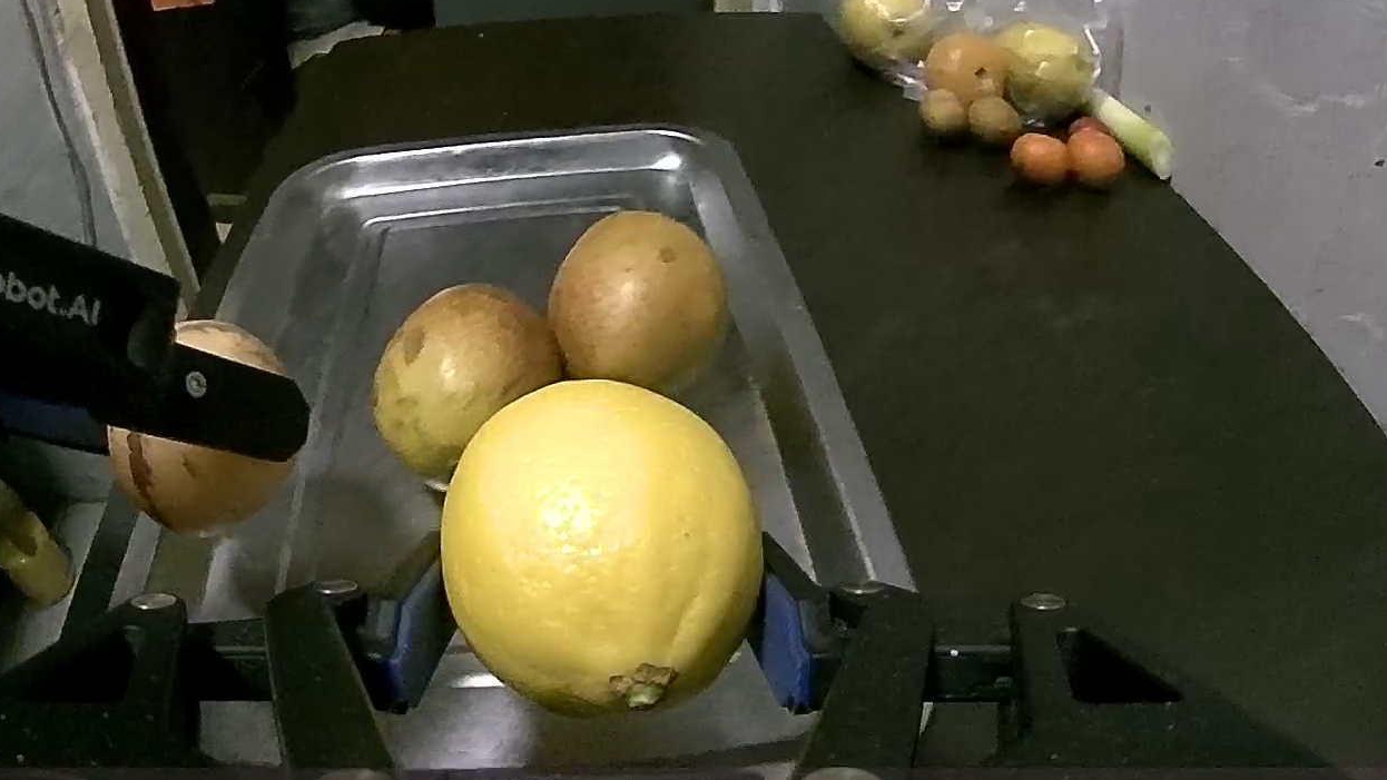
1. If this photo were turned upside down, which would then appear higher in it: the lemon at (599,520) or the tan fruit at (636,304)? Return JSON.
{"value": "the lemon"}
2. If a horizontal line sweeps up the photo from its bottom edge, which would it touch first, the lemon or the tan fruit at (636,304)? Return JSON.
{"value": "the lemon"}
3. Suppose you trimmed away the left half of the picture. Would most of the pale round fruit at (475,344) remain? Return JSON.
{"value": "no"}
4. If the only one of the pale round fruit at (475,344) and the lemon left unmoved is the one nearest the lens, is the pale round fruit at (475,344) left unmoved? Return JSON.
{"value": "no"}
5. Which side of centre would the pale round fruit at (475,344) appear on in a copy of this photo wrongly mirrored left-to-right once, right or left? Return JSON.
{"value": "right"}
